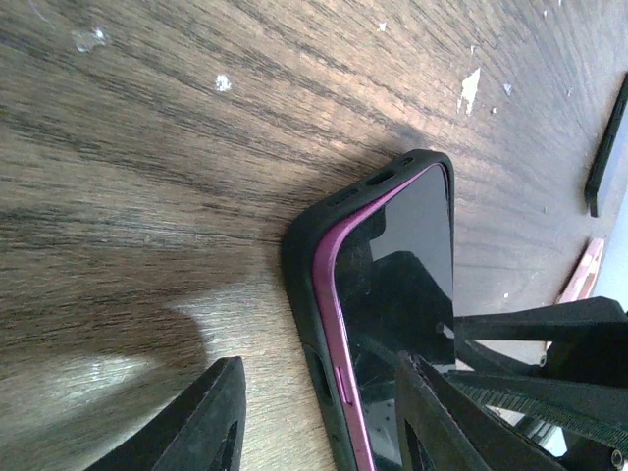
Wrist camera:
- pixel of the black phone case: x=309, y=255
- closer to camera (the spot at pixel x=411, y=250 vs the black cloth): Black cloth not found.
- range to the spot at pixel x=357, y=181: 0.121 m.
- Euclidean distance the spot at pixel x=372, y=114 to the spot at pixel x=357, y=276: 0.052 m.
